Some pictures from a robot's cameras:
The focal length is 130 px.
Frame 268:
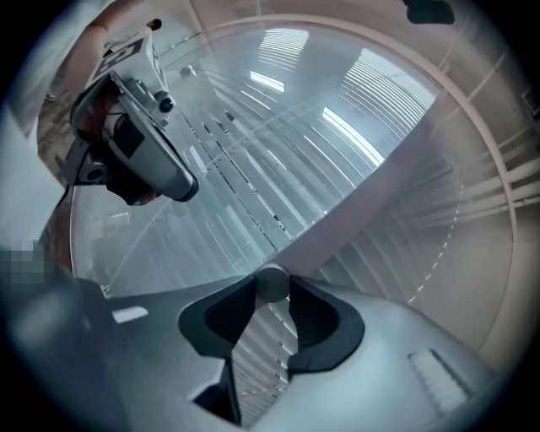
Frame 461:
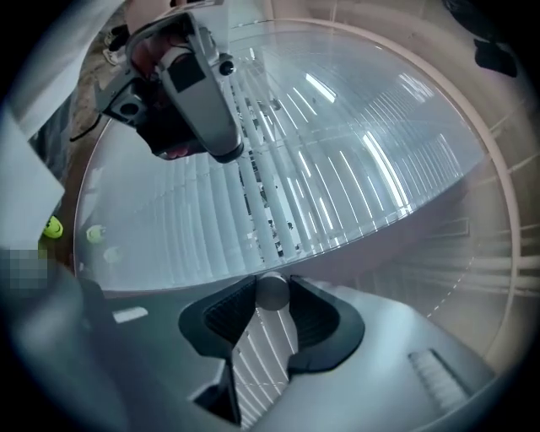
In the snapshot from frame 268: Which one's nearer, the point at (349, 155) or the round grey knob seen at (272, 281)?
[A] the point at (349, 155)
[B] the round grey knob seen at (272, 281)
B
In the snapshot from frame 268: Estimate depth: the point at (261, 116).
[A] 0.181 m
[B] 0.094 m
A
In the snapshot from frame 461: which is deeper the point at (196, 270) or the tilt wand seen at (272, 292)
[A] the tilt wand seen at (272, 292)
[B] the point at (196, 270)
B
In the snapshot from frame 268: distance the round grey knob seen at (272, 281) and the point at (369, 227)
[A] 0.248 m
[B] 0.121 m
B
